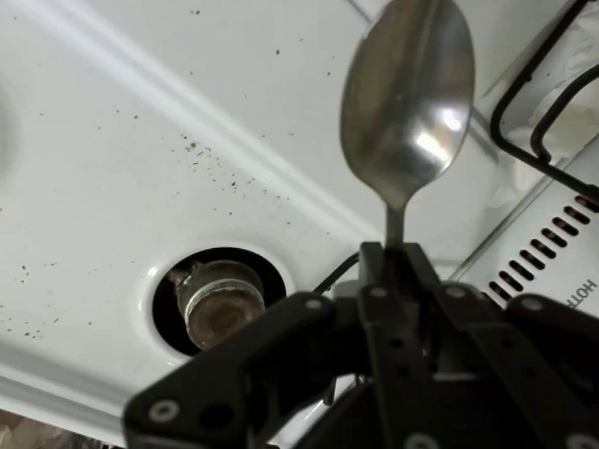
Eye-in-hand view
Need depth of the silver spoon near [407, 99] from the camera.
about 5.9 in

Need depth of the spot at [500, 282] from the camera.
about 14.2 in

Need depth of the spot at [119, 258] from the camera.
about 12.6 in

Need depth of the spot at [372, 156] from the camera.
about 6.2 in

Need depth of the spot at [518, 380] from the camera.
about 3.4 in

Need depth of the spot at [514, 400] from the camera.
about 3.1 in

the depth at the spot at [65, 90]?
about 10.6 in

